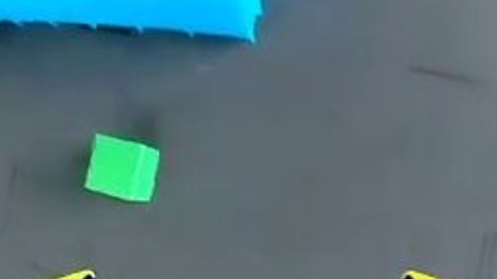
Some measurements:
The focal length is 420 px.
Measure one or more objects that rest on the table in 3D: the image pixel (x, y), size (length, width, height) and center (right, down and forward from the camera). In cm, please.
- green cube: [122, 169]; [3.3, 3.1, 3.1]; [-6.8, 1.7, 22.8] cm

